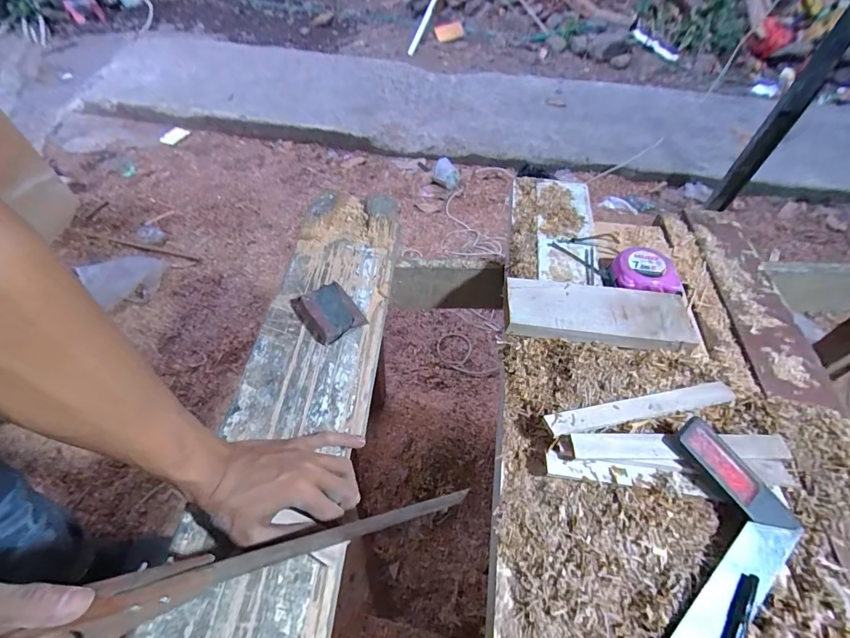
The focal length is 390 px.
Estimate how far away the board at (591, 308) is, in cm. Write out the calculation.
Edge pixels: (506, 307), (695, 327)
True size: about 23.8 cm
Size in the image = sqrt((695 - 506)^2 + (327 - 307)^2) = 190 px
Depth = focal length * true size / size in the image = 390 * 23.8 / 190 = 48.9 cm
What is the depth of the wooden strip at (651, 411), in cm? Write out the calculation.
Edge pixels: (549, 428), (731, 390)
True size: about 19.9 cm
Size in the image = sqrt((731 - 549)^2 + (428 - 390)^2) = 186 px
Depth = focal length * true size / size in the image = 390 * 19.9 / 186 = 41.7 cm
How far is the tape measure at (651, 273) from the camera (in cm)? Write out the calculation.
Edge pixels: (610, 268), (679, 275)
True size: about 9.7 cm
Size in the image = sqrt((679 - 610)^2 + (275 - 268)^2) = 69 px
Depth = focal length * true size / size in the image = 390 * 9.7 / 69 = 54.8 cm
